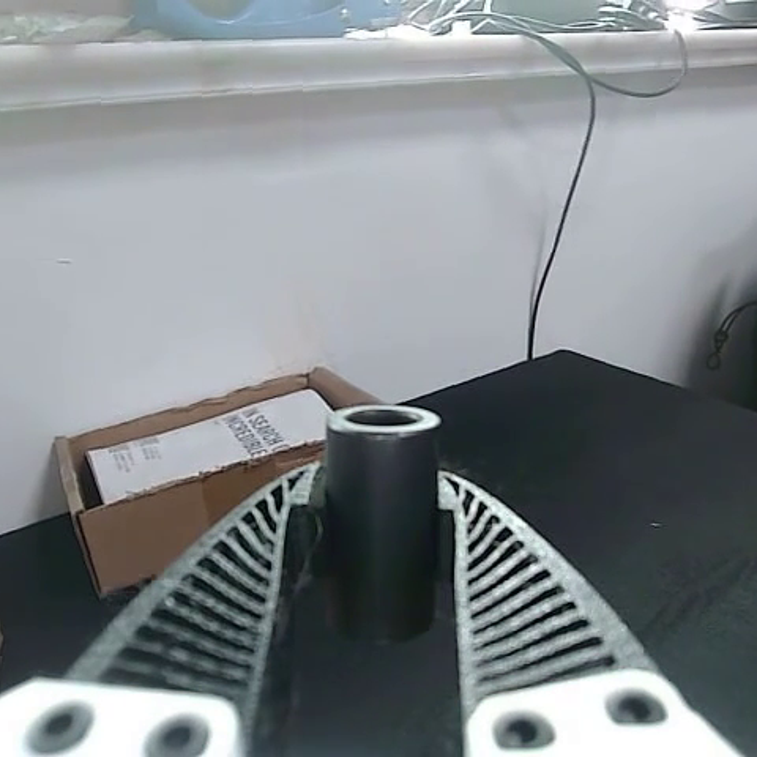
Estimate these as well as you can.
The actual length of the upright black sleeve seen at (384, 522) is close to 4.0 cm.
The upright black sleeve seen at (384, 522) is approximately 2.0 cm in width.
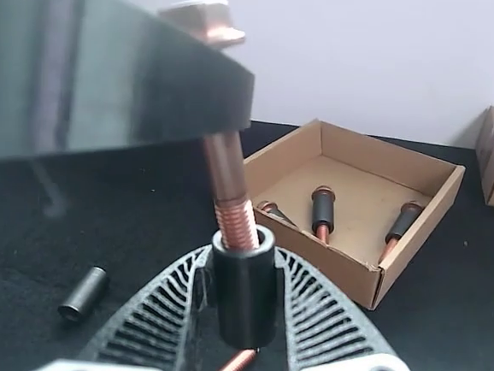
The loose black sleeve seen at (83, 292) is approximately 2.0 cm in width.
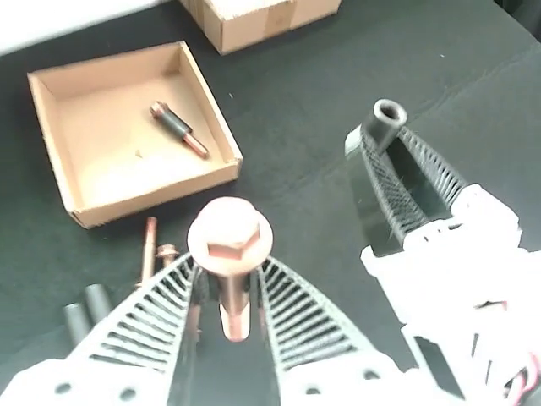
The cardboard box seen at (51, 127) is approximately 16.6 cm in width.
